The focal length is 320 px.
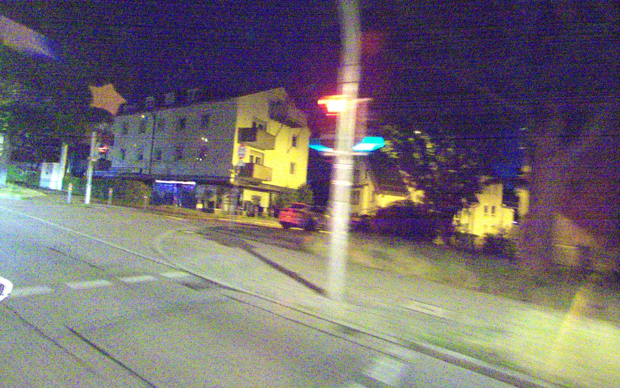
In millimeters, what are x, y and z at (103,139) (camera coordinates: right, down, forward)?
(-22057, -6408, 33832)

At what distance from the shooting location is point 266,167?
2679 centimetres

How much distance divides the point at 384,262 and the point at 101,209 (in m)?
13.0

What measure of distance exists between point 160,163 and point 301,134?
45.5 feet

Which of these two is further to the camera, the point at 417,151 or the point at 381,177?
the point at 381,177

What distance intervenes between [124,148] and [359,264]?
3369 centimetres

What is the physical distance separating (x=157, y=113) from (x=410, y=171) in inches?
971

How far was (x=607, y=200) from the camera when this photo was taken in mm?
15138

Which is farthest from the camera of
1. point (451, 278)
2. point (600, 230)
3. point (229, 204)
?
point (229, 204)

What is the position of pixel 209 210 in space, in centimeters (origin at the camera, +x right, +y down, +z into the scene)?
(-846, 66, 2648)

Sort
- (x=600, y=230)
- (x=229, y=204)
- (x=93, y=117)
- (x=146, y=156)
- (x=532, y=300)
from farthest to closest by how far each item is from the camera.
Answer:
1. (x=146, y=156)
2. (x=229, y=204)
3. (x=93, y=117)
4. (x=600, y=230)
5. (x=532, y=300)

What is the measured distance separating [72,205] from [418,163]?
18008 millimetres

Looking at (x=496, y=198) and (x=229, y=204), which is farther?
(x=496, y=198)

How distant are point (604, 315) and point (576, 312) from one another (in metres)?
0.54

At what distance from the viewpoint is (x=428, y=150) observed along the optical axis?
19.7 m

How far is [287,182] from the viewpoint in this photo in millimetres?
31451

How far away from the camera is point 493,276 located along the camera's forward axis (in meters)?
7.85

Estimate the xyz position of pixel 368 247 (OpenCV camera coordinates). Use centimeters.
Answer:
(184, 138, 1020)

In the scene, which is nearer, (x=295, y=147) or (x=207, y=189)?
(x=207, y=189)

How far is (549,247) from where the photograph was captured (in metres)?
7.96

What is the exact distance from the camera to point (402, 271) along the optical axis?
781cm

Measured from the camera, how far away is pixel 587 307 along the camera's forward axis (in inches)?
244

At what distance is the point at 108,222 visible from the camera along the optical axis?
1042 cm
